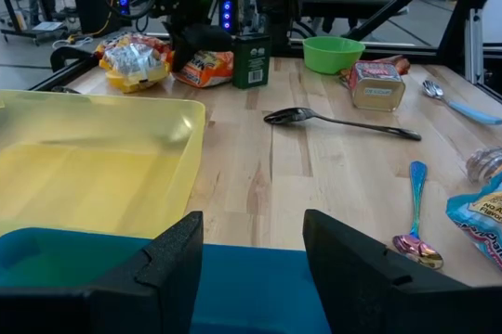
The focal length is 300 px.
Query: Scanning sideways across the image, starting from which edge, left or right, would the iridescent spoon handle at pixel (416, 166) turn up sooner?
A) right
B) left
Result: A) right
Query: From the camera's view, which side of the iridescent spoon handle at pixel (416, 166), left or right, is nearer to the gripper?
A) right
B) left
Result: B) left
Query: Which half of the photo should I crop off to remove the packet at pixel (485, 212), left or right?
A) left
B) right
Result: B) right
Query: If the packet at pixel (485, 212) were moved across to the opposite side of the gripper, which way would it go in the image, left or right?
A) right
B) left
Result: B) left
